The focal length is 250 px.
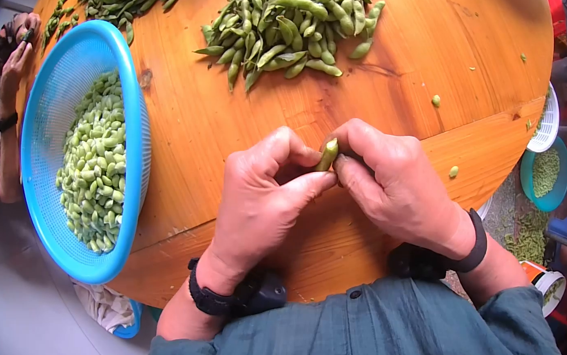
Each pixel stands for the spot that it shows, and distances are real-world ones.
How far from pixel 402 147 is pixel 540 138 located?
4.020 feet

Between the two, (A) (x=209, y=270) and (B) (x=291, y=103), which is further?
(B) (x=291, y=103)

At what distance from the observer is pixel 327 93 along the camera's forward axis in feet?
0.79

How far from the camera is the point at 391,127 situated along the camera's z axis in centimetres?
23.6

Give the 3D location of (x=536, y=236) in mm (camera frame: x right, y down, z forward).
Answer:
(1503, 355, 900)

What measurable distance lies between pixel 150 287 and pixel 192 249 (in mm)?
112

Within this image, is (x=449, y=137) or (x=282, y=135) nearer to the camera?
(x=282, y=135)

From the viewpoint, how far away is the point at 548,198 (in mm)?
848

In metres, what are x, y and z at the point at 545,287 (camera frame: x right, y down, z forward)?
(1.335, 0.589, 0.662)

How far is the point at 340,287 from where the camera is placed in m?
0.27

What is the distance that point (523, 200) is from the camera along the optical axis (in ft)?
2.98

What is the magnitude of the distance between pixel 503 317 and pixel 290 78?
12.88 inches

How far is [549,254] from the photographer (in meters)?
0.87

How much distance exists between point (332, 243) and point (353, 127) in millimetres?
136

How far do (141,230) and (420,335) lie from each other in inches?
13.17

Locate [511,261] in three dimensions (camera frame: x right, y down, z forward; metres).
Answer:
(0.247, 0.094, 0.179)

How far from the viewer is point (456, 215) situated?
6.66 inches

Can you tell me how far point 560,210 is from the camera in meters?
0.86

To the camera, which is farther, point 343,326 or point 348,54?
point 348,54

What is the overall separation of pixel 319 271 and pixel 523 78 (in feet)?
1.25

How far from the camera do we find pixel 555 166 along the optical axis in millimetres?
778
